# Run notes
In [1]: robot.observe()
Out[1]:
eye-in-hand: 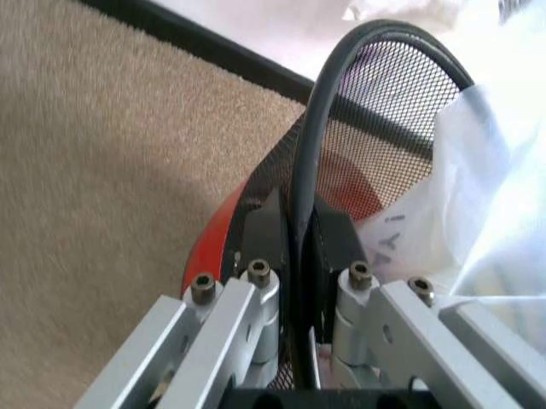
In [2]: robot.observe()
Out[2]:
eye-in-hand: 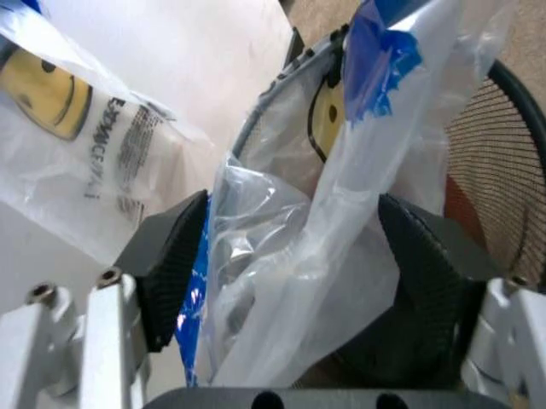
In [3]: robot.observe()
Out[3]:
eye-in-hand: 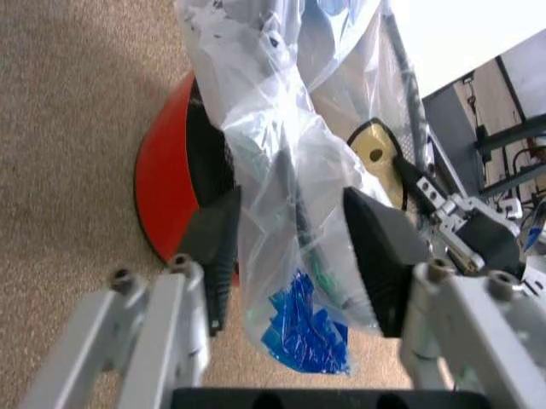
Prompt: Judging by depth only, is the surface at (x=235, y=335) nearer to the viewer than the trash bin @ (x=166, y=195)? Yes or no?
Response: No

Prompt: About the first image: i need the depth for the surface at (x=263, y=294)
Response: 8.8 centimetres

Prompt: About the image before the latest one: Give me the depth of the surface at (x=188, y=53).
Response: 47.9 centimetres

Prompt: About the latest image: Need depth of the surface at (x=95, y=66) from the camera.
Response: 34.2 centimetres

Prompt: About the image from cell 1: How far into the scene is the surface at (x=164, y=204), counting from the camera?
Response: 39.6 centimetres

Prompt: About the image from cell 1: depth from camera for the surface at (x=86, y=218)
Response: 35.2 centimetres

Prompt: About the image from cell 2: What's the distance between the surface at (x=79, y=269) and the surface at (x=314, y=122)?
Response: 31.6 centimetres

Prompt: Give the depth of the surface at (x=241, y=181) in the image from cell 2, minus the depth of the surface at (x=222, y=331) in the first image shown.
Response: 16.5 centimetres

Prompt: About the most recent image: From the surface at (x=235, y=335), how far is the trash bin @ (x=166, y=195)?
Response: 20.5 centimetres

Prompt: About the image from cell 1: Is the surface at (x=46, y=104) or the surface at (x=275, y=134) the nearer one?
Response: The surface at (x=46, y=104)

